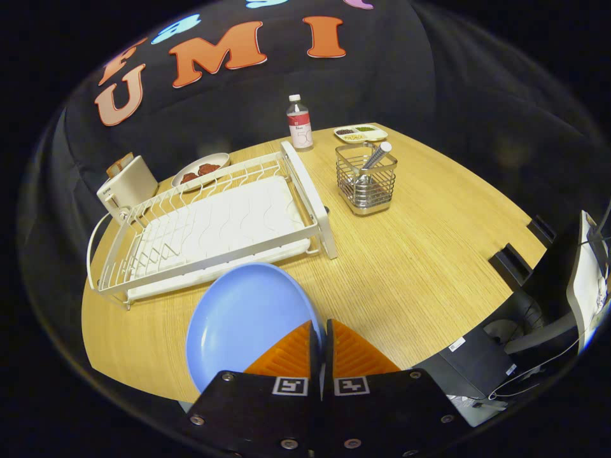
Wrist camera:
Is the spot at pixel (363, 122) nearer the camera than the spot at pixel (395, 186) is?
=> no
How far is the spot at pixel (217, 321) from me, looking through this camera?
=> 195 millimeters
How far away from the viewer does the spot at pixel (491, 238) sit?
=> 232 millimeters
How far away from the viewer does the spot at pixel (326, 252) sit?
=> 270 millimeters
